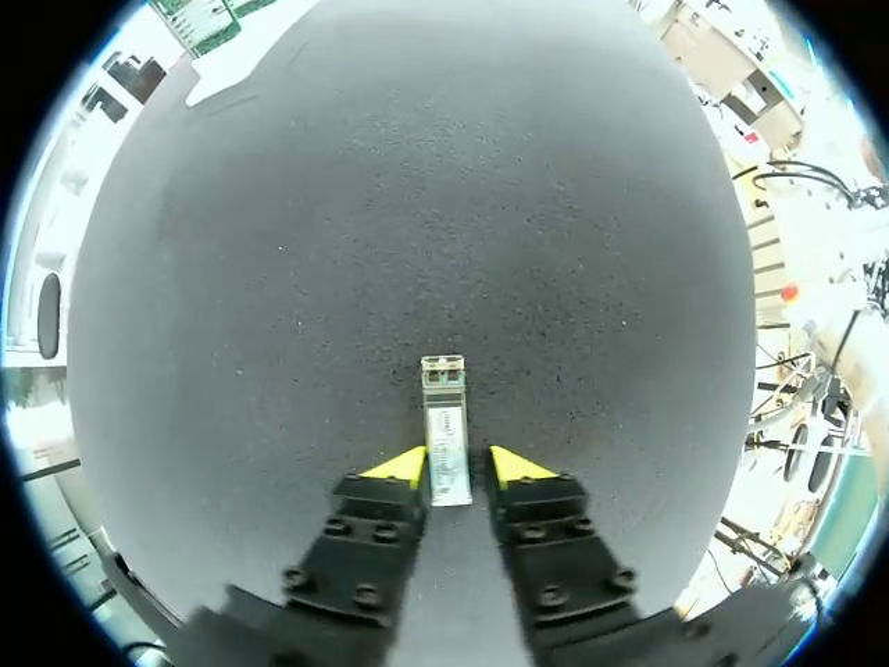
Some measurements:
What is the distance between the camera and the optical module at (447, 431)?
9.9 centimetres.
need width of the optical module at (447, 431)
1.5 centimetres.
